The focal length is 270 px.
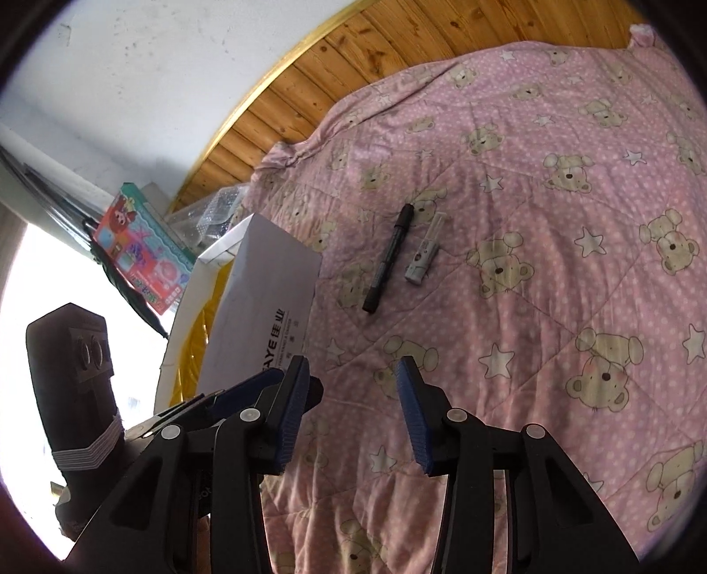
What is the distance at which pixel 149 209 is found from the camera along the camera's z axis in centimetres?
77.6

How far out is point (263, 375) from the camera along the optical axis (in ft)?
0.58

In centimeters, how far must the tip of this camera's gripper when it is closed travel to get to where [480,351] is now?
11.9

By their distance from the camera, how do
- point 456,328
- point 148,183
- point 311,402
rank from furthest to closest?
point 148,183, point 456,328, point 311,402

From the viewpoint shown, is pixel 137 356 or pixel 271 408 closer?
pixel 271 408

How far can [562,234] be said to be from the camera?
17.4cm

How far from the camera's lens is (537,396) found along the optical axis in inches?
5.76

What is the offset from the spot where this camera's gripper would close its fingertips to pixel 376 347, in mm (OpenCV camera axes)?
(25, 17, 134)

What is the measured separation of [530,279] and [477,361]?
7.9 centimetres

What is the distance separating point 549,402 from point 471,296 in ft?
0.36

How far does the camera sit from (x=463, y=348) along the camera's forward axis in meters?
0.20

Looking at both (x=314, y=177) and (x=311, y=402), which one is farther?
(x=314, y=177)

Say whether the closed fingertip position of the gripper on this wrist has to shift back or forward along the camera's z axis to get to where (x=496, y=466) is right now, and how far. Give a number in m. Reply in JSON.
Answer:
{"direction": "back", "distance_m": 0.067}

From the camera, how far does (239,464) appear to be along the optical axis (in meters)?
0.06

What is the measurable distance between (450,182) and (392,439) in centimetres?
27.9

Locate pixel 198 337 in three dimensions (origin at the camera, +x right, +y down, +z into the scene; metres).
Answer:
(-0.273, 0.080, 0.433)

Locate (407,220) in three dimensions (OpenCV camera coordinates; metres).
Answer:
(0.066, -0.082, 0.298)

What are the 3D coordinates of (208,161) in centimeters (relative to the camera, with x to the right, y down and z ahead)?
(-45.7, -42.5, 72.3)

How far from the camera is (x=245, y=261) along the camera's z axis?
0.965ft

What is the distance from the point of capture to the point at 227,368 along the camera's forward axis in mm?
255

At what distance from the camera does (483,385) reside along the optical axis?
179 millimetres

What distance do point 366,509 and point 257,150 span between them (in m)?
0.81

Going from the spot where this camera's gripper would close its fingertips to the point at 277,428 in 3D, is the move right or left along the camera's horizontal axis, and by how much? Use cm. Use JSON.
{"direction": "left", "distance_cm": 2.3}

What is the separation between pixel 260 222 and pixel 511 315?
0.957 ft

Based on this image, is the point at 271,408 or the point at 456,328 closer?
the point at 271,408

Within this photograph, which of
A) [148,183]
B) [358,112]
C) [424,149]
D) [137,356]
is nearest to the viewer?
[424,149]

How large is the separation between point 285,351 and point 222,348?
0.08 metres
